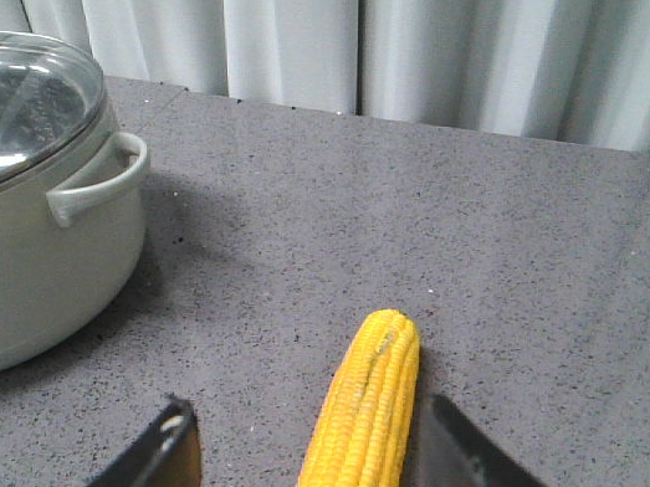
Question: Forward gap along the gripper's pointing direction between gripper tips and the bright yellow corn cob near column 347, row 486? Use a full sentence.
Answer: In the gripper's forward direction, the gap from the tips to the bright yellow corn cob near column 347, row 486 measures 13 centimeters.

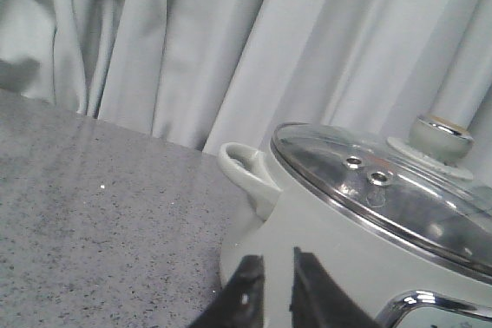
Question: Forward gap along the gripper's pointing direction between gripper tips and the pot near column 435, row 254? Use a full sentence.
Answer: In the gripper's forward direction, the gap from the tips to the pot near column 435, row 254 measures 11 centimeters.

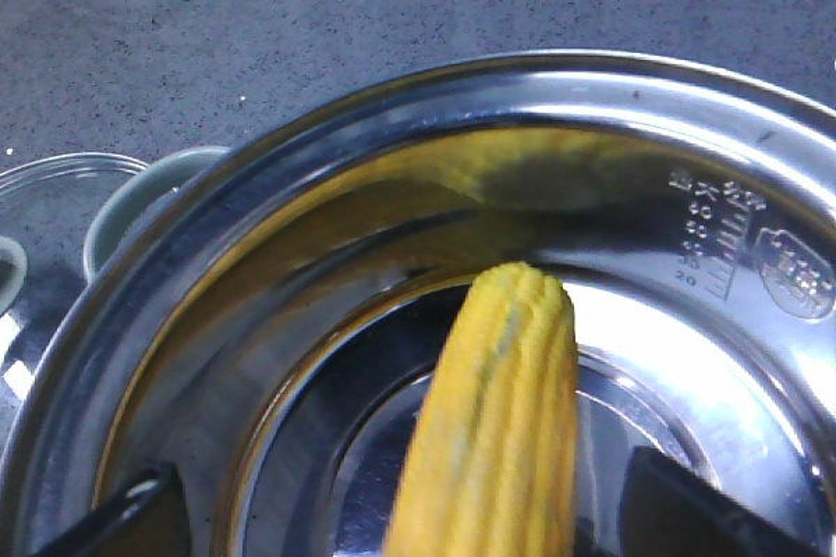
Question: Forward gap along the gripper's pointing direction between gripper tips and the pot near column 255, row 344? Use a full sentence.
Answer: In the gripper's forward direction, the gap from the tips to the pot near column 255, row 344 measures 11 centimeters.

